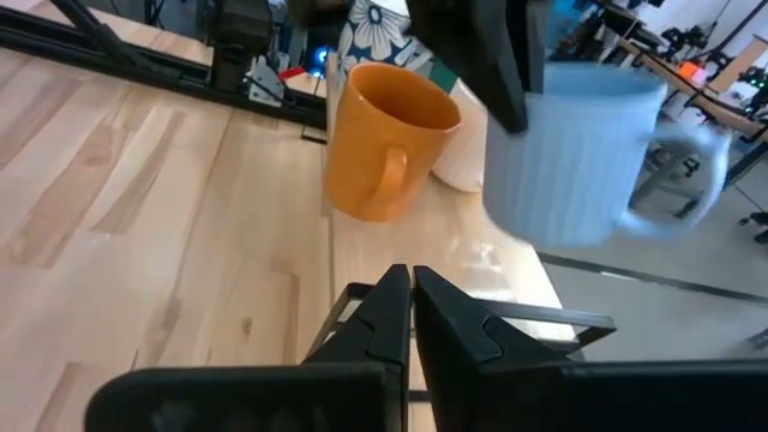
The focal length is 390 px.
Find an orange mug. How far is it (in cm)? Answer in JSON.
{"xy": [401, 138], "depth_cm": 25.1}
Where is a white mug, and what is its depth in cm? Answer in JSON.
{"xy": [457, 169], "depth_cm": 36.6}
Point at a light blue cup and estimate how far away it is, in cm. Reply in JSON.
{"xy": [564, 167], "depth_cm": 18.9}
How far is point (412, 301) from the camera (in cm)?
8.5
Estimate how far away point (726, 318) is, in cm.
235.2
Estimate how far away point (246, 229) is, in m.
0.448
